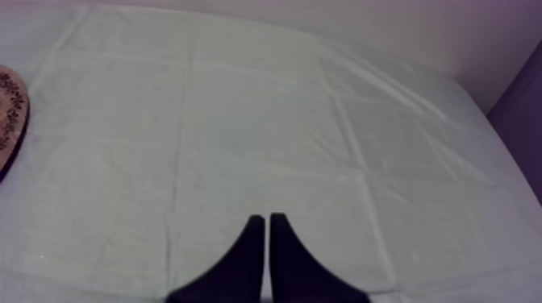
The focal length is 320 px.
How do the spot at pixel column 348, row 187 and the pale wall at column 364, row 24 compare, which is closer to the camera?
the spot at pixel column 348, row 187
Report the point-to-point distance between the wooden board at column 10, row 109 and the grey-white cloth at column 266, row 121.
roughly 0.341 meters
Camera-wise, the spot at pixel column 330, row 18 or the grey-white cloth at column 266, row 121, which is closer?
the grey-white cloth at column 266, row 121
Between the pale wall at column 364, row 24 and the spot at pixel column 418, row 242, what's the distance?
roughly 0.478 meters
